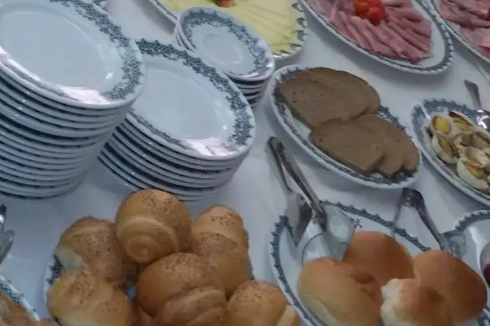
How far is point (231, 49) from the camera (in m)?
1.162
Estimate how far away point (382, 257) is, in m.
1.007
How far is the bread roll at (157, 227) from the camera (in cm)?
85.5
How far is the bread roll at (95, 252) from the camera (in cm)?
85.6
